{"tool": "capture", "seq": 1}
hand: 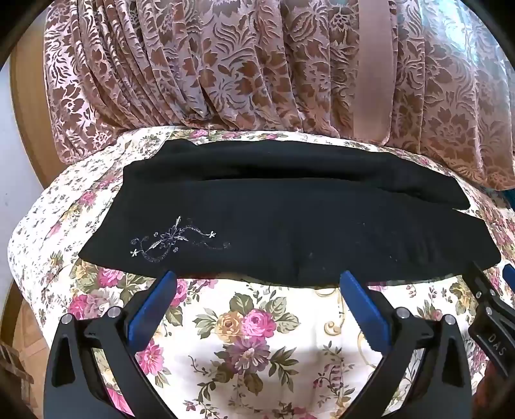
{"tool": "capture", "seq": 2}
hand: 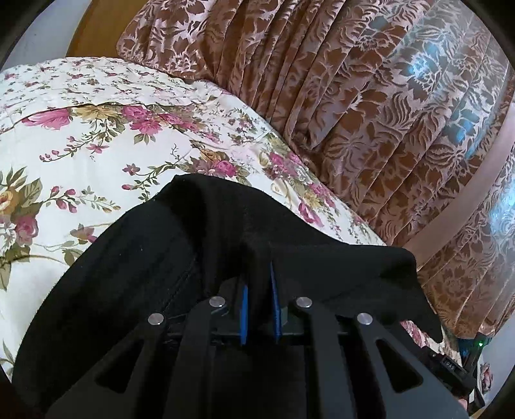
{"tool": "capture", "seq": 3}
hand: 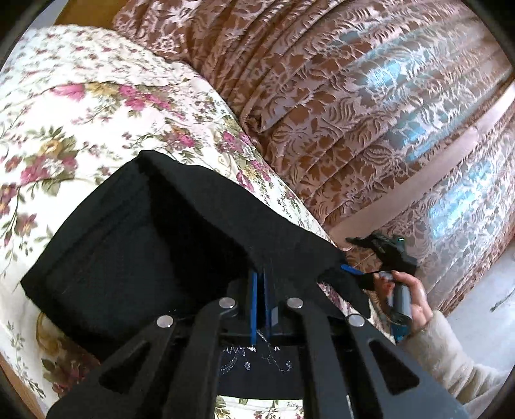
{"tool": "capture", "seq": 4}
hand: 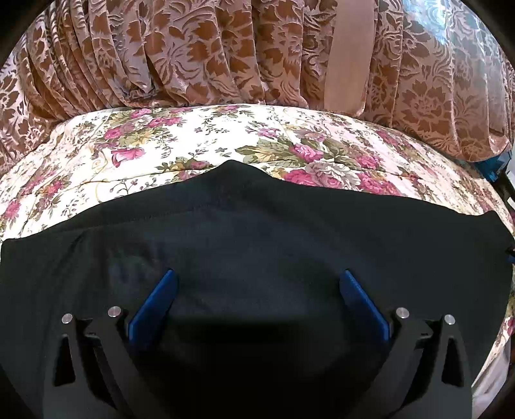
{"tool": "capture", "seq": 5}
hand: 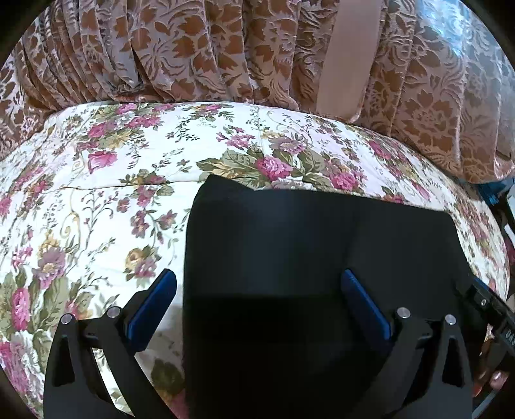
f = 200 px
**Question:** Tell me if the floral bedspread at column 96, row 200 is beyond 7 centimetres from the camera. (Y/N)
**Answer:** Y

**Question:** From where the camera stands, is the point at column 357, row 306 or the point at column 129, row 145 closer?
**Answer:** the point at column 357, row 306

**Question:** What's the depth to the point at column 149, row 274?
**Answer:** 14.0 centimetres

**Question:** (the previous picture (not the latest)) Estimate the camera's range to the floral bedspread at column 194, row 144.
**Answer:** 24.5 centimetres

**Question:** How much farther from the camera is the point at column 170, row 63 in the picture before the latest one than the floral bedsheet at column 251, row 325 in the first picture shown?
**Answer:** 12.2 centimetres

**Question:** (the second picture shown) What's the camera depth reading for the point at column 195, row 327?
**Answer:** 6.1 centimetres

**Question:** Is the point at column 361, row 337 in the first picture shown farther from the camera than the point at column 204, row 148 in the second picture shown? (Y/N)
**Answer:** N

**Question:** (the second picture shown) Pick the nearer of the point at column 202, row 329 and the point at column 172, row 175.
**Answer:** the point at column 202, row 329

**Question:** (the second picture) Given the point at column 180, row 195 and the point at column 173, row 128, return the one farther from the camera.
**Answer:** the point at column 173, row 128

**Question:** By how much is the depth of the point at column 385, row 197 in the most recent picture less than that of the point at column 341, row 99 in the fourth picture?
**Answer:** 14.5 centimetres

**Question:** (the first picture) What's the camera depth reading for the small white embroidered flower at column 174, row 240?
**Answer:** 25.3 centimetres

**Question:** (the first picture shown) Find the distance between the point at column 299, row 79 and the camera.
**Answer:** 41.8 centimetres

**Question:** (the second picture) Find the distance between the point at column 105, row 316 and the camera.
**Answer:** 6.0 centimetres

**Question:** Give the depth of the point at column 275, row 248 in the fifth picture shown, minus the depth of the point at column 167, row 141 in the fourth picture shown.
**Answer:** -12.2 centimetres

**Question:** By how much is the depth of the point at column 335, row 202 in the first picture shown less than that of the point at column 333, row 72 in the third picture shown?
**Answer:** 10.8 centimetres

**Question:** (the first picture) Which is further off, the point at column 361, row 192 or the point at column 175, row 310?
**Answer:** the point at column 361, row 192

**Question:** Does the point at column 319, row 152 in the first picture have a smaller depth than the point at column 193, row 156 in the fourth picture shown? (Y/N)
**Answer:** N

